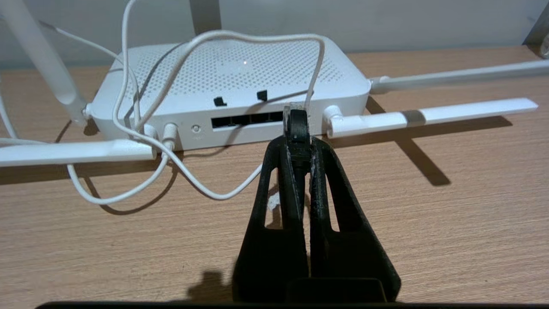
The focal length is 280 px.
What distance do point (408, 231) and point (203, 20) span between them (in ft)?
1.020

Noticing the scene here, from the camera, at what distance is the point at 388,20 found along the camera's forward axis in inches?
14.04

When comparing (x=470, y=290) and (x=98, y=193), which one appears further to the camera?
(x=98, y=193)

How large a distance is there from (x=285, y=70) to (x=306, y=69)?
18mm

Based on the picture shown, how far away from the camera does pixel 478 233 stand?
16.9 centimetres

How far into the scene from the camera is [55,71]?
19.3 cm

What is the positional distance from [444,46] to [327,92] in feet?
0.918

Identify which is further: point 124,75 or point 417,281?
point 124,75

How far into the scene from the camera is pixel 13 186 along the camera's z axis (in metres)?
0.199

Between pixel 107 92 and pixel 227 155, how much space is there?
0.109m

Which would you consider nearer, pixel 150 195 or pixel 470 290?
pixel 470 290

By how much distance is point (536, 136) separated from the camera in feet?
0.777

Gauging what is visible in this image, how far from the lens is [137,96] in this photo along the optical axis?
21.2 cm

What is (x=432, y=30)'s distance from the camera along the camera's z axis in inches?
14.70

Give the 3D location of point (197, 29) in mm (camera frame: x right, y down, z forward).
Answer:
(-94, -156, 335)

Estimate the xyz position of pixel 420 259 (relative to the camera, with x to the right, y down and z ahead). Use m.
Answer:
(0.082, 0.057, 0.156)

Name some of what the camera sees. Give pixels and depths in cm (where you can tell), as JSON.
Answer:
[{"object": "ethernet cable", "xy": [318, 64]}, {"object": "router", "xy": [231, 82], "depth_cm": 22.8}, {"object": "folded-down antenna", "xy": [428, 116]}]

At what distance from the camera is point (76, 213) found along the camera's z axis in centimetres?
18.2
